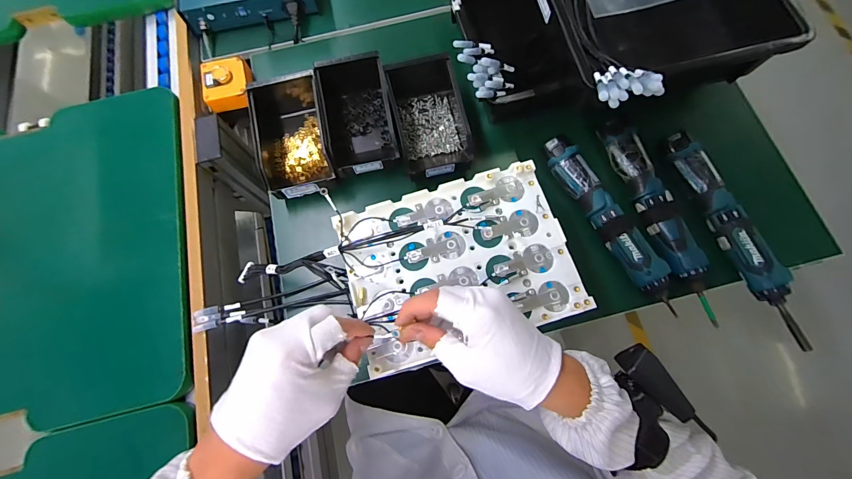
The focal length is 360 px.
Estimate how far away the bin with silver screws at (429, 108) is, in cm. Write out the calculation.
Opposite edges: (416, 59), (442, 173)
Physical span ≈ 18.4 cm
Span in the image = √((442 - 416)² + (173 - 59)²) = 117 px
Depth = focal length · physical span / span in the image = 360 · 18.4 / 117 = 56.6 cm
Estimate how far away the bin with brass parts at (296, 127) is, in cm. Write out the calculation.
Opposite edges: (275, 79), (301, 196)
Physical span ≈ 18.9 cm
Span in the image = √((301 - 275)² + (196 - 79)²) = 120 px
Depth = focal length · physical span / span in the image = 360 · 18.9 / 120 = 56.7 cm
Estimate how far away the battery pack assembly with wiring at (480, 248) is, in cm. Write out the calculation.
Opposite edges: (350, 299), (564, 234)
Physical span ≈ 23.7 cm
Span in the image = √((564 - 350)² + (299 - 234)²) = 224 px
Depth = focal length · physical span / span in the image = 360 · 23.7 / 224 = 38.1 cm
